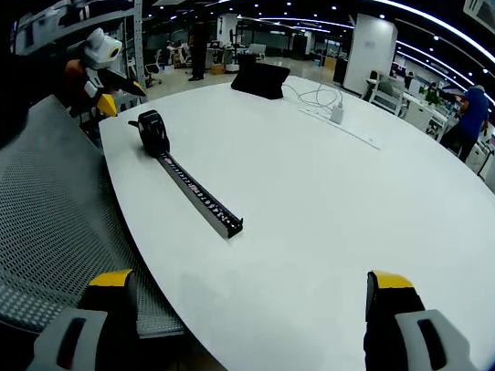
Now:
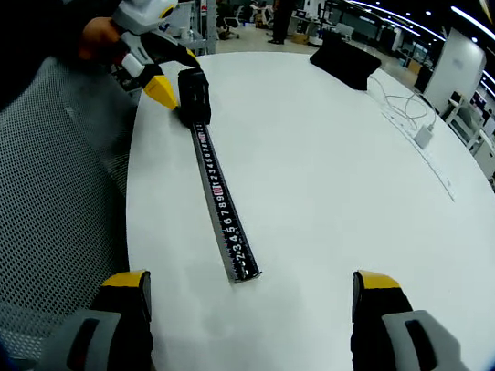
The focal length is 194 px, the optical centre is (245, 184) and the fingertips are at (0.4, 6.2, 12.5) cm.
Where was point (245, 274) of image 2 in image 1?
[233, 228]
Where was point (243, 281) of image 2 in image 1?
[233, 235]
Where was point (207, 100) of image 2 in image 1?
[165, 133]
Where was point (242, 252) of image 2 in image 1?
[224, 215]
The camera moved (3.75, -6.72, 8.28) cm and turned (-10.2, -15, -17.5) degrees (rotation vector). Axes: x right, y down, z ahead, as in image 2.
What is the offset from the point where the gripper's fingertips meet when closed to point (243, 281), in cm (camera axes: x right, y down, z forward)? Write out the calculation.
Same point in image 1: (233, 235)
Lens distortion: too large to triangulate
Depth ≈ 17.2 cm
Right of the camera ≈ -0.2 cm
Down from the camera ≈ 9.4 cm
From the fingertips = (right, down, depth) - fingertips = (-0.2, 9.4, 17.2) - (0.4, 6.2, 12.5) = (-0.6, 3.2, 4.7) cm
Is that point where the fingertips would close? no
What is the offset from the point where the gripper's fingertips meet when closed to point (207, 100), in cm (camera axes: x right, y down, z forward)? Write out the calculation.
Same point in image 1: (165, 133)
Lens distortion: too large to triangulate
Depth ≈ 27.6 cm
Right of the camera ≈ -5.9 cm
Down from the camera ≈ -12.9 cm
From the fingertips = (right, down, depth) - fingertips = (-5.9, -12.9, 27.6) - (0.4, 6.2, 12.5) = (-6.3, -19.1, 15.1) cm
Is that point where the fingertips would close? no
